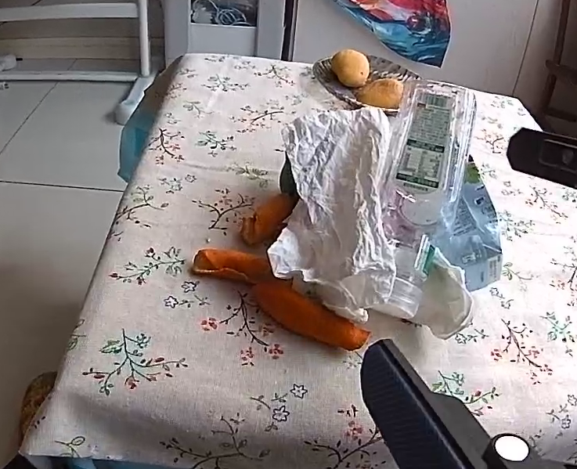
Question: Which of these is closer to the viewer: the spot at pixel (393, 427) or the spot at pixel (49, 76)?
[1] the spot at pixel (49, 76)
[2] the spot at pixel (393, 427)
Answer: 2

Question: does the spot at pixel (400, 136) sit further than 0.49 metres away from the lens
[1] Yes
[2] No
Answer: 2

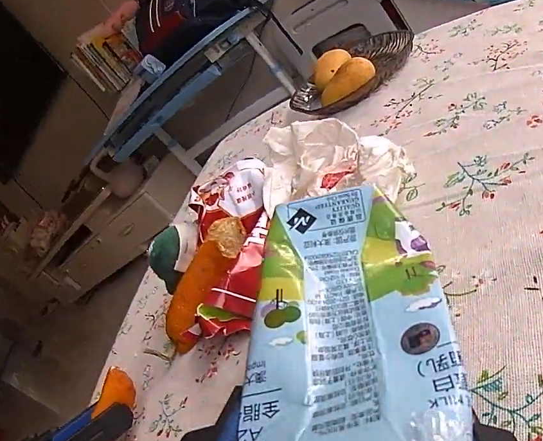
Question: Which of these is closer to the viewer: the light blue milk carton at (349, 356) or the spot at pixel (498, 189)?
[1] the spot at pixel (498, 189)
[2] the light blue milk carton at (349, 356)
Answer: 2

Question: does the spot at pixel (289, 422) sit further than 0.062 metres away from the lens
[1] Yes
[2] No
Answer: 1

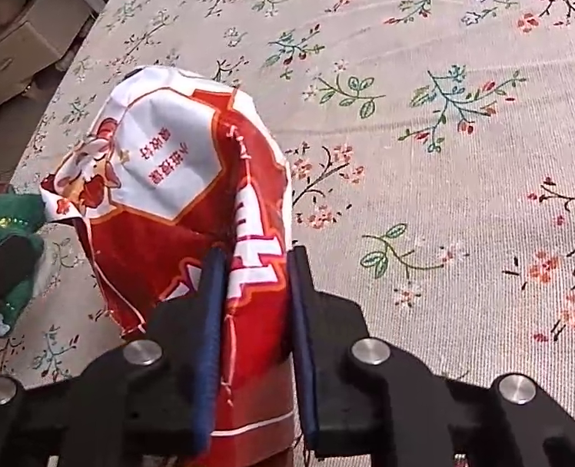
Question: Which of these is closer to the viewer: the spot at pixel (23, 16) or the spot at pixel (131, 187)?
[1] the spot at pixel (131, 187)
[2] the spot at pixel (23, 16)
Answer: 1

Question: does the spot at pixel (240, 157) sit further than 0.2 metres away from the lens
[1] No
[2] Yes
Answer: 1

